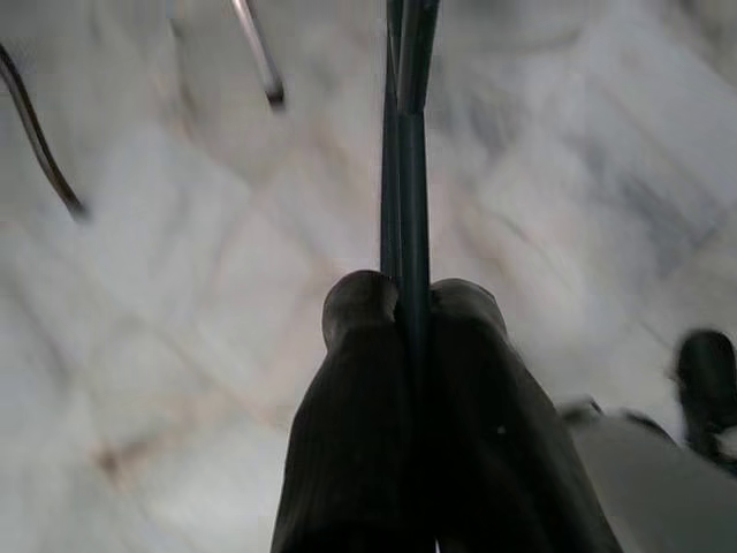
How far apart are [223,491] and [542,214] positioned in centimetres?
63.2

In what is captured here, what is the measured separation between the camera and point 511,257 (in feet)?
2.189

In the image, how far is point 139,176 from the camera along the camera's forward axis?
81.8 cm

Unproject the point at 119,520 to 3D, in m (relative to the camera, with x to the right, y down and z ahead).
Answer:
(-0.414, 0.396, 0.757)

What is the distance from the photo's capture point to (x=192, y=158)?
2.580 ft

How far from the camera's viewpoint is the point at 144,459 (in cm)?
75.3

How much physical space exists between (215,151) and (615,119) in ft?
2.017

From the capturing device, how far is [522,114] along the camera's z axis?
2.232ft

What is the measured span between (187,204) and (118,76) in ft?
1.003

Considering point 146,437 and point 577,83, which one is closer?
point 577,83

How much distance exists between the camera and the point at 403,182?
86mm

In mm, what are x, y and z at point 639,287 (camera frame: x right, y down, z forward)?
(363, 14, 634)

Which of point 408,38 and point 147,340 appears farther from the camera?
point 147,340

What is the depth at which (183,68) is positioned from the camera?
0.815 metres

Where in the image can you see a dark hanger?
[407,173]

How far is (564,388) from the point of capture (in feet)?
2.100

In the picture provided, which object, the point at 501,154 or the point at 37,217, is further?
the point at 37,217

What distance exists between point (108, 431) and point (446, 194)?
67.4 centimetres
